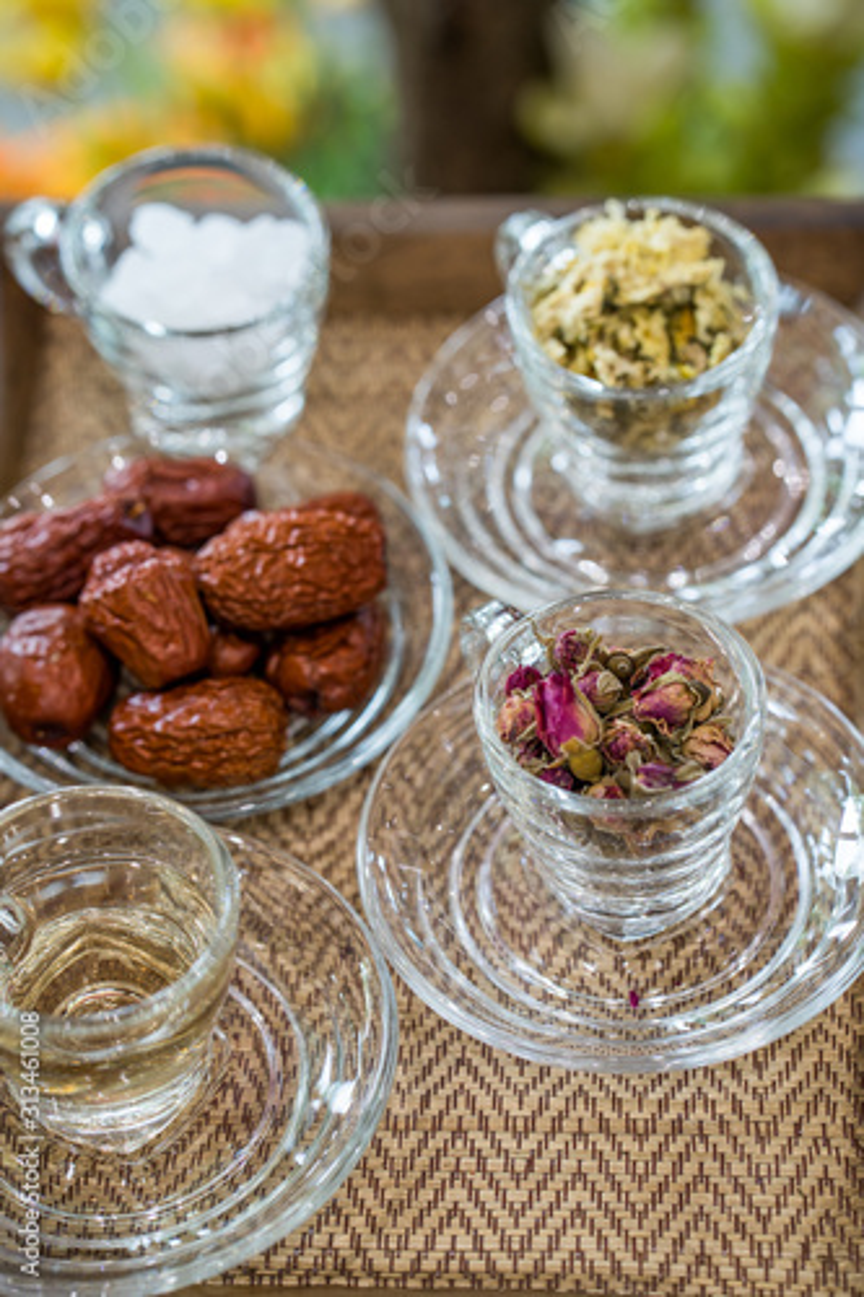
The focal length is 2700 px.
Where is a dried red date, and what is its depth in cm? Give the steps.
Location: (291, 569)
Edges: (198, 582), (382, 553)
Size in pixels = sqrt((382 - 198)^2 + (582 - 553)^2) = 186 px
Actual size: about 4.5 cm
Distance from the camera = focal length * actual size / size in pixels = 2700 * 4.5 / 186 = 65.3 cm
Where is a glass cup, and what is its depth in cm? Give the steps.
Location: (624, 833)
Edges: (585, 595), (660, 929)
Size in pixels = sqrt((660 - 585)^2 + (929 - 595)^2) = 342 px
Actual size: about 7.3 cm
Distance from the camera = focal length * actual size / size in pixels = 2700 * 7.3 / 342 = 57.6 cm
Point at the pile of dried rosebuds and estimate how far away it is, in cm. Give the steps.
Location: (616, 717)
Edges: (502, 709), (727, 727)
Size in pixels = sqrt((727 - 502)^2 + (727 - 709)^2) = 226 px
Actual size: about 4.8 cm
Distance from the camera = focal length * actual size / size in pixels = 2700 * 4.8 / 226 = 57.3 cm
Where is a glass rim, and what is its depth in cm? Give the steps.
Location: (655, 797)
Edges: (476, 722), (766, 704)
Size in pixels = sqrt((766 - 476)^2 + (722 - 704)^2) = 291 px
Actual size: about 6.2 cm
Distance from the camera = focal length * actual size / size in pixels = 2700 * 6.2 / 291 = 57.5 cm
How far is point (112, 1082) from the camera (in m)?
0.549
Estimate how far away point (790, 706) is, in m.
0.626
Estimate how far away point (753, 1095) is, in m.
0.582
